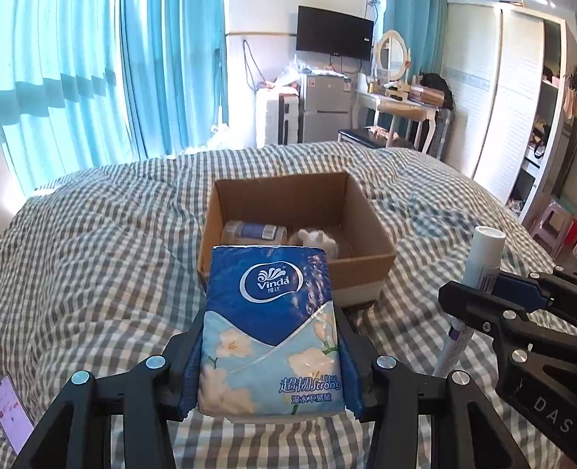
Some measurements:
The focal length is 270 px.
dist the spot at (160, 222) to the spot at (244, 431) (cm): 38.9
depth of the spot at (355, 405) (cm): 6.7
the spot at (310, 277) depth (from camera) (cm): 10.8
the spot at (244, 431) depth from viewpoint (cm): 17.9
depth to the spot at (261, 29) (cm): 172.4
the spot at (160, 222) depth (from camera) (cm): 45.0
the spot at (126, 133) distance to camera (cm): 182.1
